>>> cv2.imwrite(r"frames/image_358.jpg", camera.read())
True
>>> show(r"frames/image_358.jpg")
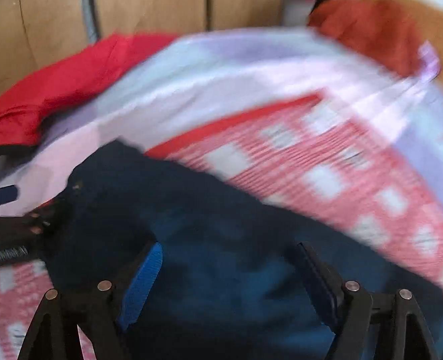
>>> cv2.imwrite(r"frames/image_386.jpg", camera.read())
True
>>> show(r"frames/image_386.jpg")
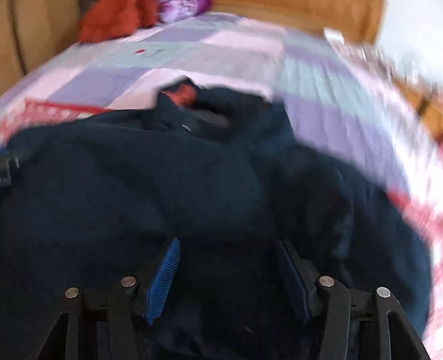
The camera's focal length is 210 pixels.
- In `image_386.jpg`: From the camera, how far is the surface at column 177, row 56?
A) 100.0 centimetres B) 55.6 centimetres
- B
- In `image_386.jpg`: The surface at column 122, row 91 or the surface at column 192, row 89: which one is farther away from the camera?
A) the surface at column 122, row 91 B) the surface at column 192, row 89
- A
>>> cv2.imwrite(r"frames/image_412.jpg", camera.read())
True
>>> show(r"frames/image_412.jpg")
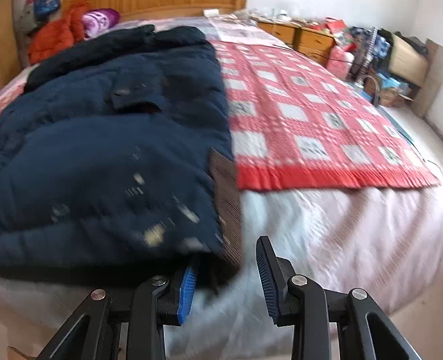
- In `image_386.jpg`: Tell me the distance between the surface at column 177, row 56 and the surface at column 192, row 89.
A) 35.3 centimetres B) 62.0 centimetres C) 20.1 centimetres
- A
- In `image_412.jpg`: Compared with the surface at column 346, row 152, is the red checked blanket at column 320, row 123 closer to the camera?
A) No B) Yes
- A
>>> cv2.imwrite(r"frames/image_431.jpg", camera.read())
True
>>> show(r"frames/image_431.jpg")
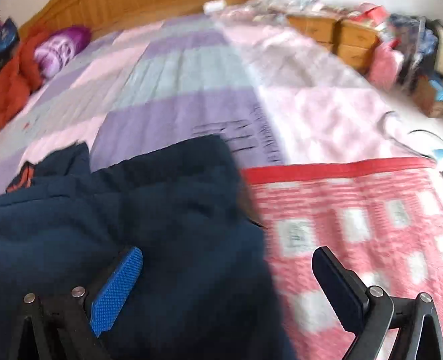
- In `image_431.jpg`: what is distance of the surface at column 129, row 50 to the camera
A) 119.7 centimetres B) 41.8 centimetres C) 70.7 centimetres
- C
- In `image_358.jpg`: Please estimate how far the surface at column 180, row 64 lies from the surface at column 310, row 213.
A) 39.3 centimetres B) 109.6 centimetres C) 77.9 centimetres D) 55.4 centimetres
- A
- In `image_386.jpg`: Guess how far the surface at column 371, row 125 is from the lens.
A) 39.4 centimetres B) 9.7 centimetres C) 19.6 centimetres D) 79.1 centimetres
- A
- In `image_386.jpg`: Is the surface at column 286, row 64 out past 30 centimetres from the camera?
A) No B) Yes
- B
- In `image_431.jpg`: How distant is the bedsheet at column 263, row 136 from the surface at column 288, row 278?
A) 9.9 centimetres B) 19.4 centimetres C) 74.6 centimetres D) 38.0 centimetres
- B
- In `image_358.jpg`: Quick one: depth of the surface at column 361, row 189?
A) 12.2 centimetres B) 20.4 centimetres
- B
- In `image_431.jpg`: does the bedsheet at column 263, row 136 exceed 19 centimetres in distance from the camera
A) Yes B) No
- A
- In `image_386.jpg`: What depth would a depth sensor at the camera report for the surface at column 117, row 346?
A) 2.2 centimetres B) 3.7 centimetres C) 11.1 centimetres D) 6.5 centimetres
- B
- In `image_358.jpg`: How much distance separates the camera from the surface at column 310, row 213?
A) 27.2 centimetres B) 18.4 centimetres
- B
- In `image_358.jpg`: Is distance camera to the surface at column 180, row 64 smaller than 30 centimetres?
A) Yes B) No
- B
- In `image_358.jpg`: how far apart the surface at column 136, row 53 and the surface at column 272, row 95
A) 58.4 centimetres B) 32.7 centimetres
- B
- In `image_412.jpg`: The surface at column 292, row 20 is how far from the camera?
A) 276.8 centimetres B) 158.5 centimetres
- B
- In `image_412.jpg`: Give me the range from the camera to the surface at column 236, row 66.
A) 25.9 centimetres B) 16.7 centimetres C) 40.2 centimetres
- C
